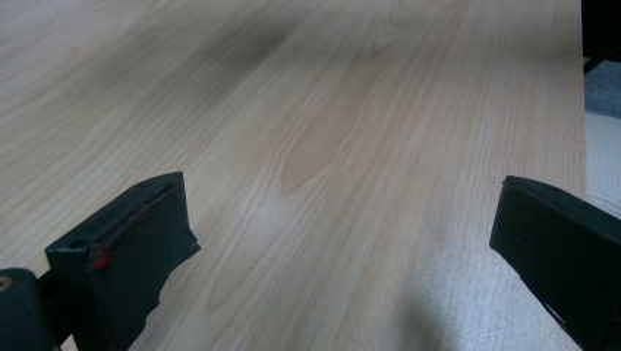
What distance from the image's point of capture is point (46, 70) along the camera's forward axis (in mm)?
237

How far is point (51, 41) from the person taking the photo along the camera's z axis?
0.867 feet

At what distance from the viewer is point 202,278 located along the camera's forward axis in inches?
5.13

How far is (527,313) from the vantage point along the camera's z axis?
0.379 feet

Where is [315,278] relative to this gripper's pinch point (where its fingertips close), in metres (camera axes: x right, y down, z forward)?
(-0.008, 0.034, 0.014)

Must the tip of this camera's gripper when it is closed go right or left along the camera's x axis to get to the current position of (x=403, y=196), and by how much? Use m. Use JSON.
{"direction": "right", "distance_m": 0.034}

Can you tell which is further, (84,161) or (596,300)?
(84,161)

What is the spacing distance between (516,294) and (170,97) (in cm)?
21.4

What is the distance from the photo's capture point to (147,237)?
7.1 centimetres

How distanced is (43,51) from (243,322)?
11.05 inches

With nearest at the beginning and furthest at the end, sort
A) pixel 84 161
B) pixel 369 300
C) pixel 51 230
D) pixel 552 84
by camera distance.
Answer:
pixel 369 300 → pixel 51 230 → pixel 84 161 → pixel 552 84

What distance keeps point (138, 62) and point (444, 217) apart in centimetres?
23.5

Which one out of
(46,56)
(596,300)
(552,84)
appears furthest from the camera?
(46,56)

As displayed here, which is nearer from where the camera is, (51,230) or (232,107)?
(51,230)

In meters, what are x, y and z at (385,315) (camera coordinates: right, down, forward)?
(0.028, 0.052, 0.118)

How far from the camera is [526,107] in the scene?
0.18 meters

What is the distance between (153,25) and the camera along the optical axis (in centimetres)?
27.3

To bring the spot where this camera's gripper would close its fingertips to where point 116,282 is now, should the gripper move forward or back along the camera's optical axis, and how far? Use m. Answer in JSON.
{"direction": "back", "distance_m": 0.051}

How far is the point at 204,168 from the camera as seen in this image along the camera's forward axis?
0.550ft

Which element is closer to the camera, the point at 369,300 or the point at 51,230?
the point at 369,300

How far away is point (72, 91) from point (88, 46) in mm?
63

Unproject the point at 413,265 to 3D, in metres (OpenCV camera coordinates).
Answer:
(0.042, 0.037, 0.129)

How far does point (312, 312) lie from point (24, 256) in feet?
0.43

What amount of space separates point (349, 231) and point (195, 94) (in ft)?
0.46

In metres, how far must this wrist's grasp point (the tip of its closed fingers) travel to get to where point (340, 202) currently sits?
0.04

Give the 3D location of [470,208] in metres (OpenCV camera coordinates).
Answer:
(0.073, 0.015, 0.144)

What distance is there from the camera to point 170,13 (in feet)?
0.93
